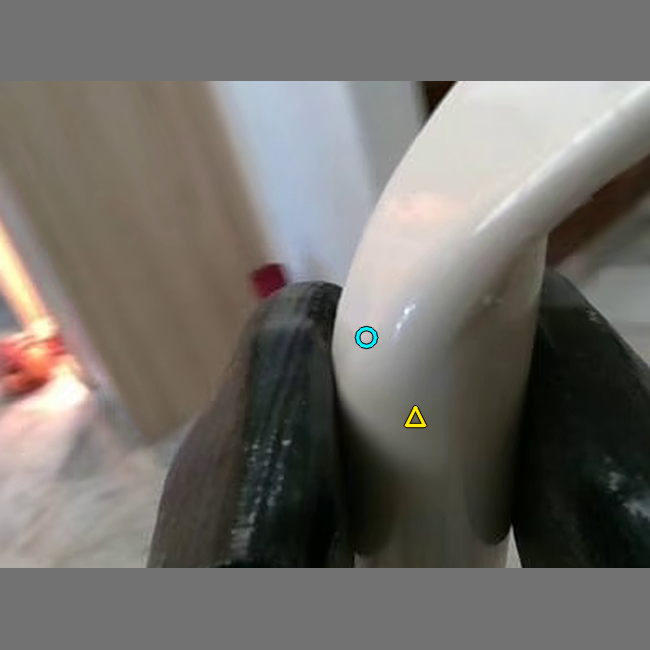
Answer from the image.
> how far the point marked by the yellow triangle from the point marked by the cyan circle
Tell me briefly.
It comes to 0.9 centimeters.
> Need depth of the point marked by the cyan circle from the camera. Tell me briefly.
Around 6.3 centimeters.
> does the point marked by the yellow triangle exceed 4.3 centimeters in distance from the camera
yes
